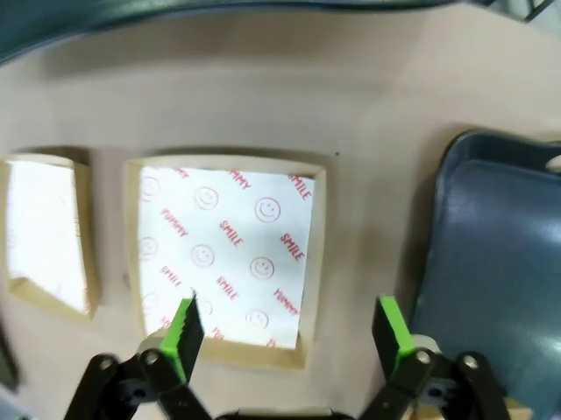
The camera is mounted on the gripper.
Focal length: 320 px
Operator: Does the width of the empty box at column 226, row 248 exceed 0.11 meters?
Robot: Yes
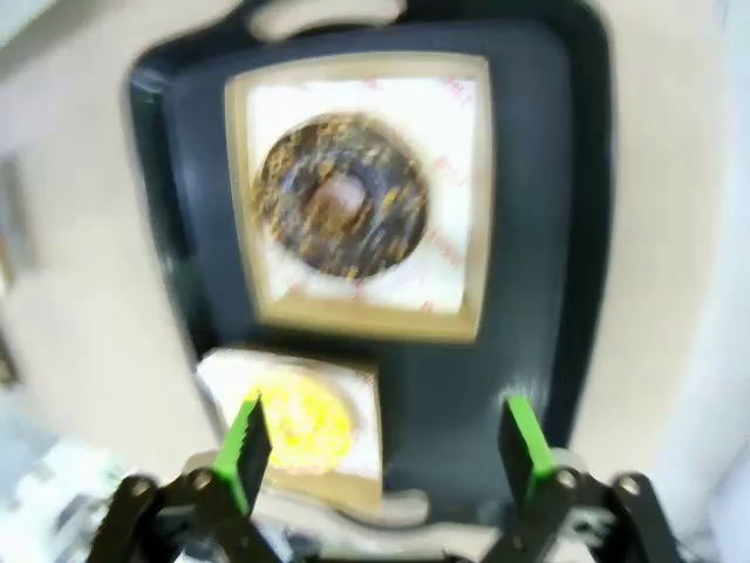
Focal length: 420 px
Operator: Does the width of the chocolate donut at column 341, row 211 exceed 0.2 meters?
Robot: No
